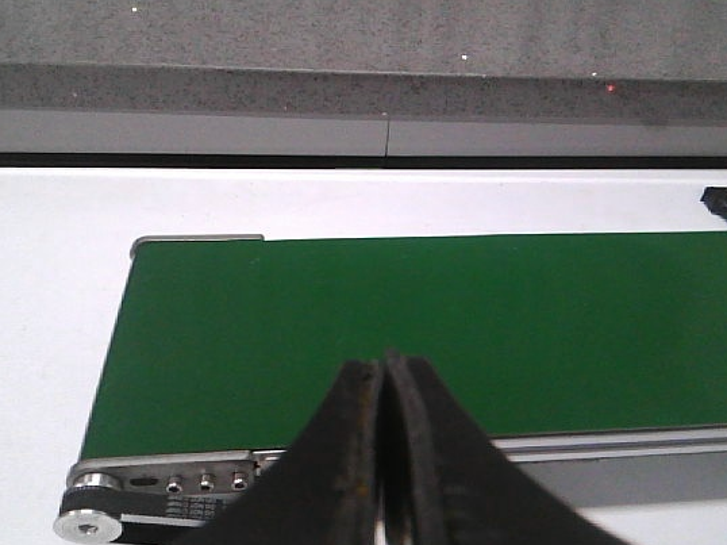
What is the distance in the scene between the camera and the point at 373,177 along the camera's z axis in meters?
0.597

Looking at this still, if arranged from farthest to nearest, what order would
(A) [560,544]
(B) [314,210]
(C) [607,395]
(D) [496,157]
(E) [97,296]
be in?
(D) [496,157] → (B) [314,210] → (E) [97,296] → (C) [607,395] → (A) [560,544]

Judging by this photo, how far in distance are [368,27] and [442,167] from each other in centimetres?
14.5

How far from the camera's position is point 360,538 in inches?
2.62

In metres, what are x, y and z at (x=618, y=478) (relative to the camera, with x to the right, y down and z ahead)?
(0.146, 0.118, 0.383)

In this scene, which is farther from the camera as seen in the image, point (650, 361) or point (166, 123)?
point (166, 123)

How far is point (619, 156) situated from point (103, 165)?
1.556 ft

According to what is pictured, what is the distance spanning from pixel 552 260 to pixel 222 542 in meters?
0.380

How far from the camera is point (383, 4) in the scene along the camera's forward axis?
2.137ft

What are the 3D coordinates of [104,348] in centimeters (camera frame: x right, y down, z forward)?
(-16.8, 4.9, 43.9)

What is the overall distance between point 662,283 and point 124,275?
0.367 m

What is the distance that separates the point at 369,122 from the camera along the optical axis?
0.576 meters

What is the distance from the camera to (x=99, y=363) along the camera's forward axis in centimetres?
43.0

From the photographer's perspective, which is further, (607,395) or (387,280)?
(387,280)

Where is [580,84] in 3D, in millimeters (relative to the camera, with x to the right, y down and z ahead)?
(185, -160, 557)

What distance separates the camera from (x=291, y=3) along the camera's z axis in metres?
0.637

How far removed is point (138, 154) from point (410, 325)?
34.1 cm

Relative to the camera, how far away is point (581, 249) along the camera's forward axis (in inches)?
16.85

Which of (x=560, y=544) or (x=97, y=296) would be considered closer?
(x=560, y=544)

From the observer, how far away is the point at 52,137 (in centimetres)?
57.4

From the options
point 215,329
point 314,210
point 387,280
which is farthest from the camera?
point 314,210

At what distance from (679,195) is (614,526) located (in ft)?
1.145

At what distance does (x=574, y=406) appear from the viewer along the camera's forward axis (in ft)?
1.103
